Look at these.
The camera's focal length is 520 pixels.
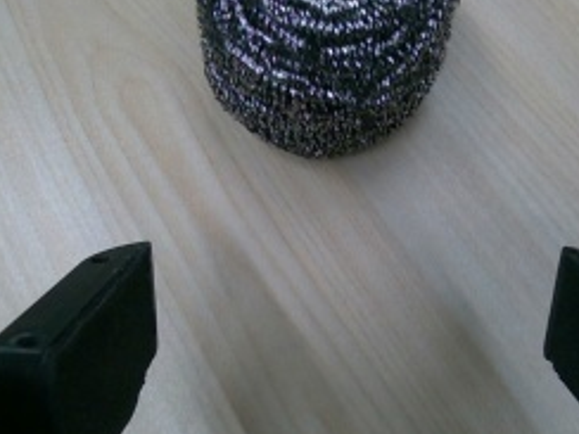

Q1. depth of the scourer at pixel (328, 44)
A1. about 4.0 inches

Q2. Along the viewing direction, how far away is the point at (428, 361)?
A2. about 4.7 inches

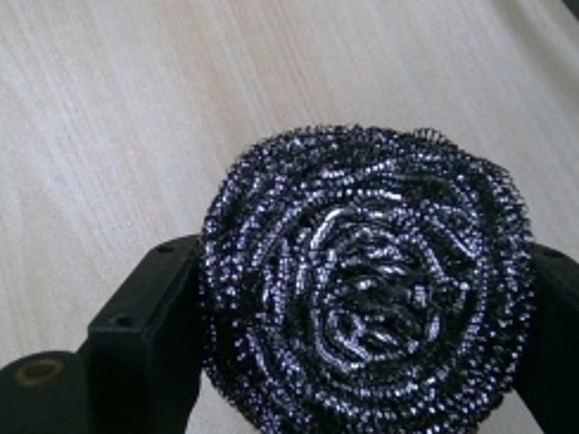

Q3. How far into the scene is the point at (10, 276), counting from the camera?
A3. about 6.1 inches

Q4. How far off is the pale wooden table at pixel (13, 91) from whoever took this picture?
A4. about 6.3 inches

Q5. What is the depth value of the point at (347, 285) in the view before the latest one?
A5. about 5.0 inches

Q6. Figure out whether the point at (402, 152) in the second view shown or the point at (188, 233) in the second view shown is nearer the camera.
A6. the point at (402, 152) in the second view shown

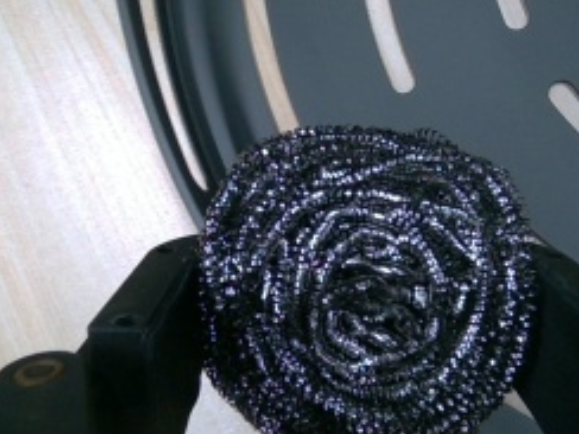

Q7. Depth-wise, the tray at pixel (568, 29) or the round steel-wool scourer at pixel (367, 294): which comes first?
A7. the round steel-wool scourer

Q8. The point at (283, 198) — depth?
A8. about 3.2 inches

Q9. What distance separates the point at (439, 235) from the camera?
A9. about 3.1 inches

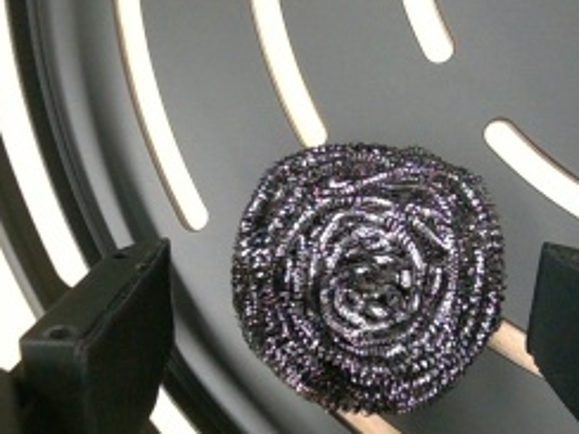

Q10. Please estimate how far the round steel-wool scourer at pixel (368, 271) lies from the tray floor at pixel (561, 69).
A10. about 3.2 inches

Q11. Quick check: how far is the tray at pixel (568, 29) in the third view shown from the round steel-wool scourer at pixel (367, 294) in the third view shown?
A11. about 5.3 inches

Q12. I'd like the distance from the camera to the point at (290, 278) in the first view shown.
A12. about 5.0 inches

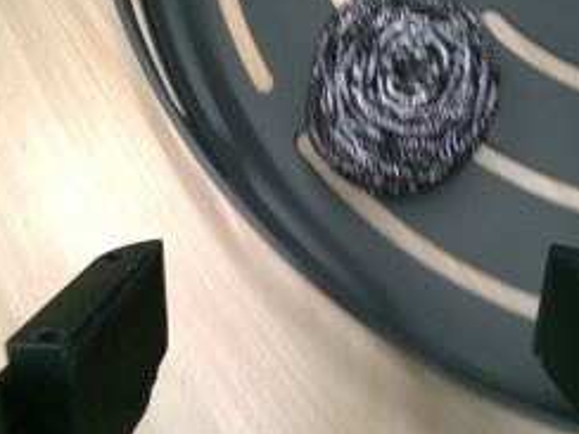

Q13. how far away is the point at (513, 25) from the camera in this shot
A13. about 7.3 inches

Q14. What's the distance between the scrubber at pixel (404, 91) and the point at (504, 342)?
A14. about 3.6 inches

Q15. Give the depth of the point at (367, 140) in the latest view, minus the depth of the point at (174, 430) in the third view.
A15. 3.2 inches

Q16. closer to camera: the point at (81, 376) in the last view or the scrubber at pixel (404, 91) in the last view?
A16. the point at (81, 376) in the last view

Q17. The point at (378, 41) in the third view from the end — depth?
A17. about 6.7 inches

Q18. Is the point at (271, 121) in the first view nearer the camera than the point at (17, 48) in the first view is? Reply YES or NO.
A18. YES

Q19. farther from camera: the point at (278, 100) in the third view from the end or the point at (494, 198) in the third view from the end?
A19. the point at (278, 100) in the third view from the end

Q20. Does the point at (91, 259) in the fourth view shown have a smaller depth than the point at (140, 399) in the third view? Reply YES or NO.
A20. NO

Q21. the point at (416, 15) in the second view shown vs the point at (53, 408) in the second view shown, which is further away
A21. the point at (416, 15) in the second view shown

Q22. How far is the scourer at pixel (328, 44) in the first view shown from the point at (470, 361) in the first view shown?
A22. about 3.1 inches

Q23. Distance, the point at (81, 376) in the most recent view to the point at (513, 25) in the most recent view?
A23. about 7.3 inches

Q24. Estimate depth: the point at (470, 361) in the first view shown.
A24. about 4.7 inches

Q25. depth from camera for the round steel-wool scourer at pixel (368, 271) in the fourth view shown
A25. about 4.1 inches

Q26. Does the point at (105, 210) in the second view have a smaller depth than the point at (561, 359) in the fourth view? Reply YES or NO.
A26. NO

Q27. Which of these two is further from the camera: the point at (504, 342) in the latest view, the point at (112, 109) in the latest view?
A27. the point at (112, 109) in the latest view

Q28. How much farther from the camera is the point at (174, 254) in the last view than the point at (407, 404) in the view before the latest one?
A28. 3.5 inches

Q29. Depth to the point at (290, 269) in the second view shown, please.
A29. about 3.1 inches

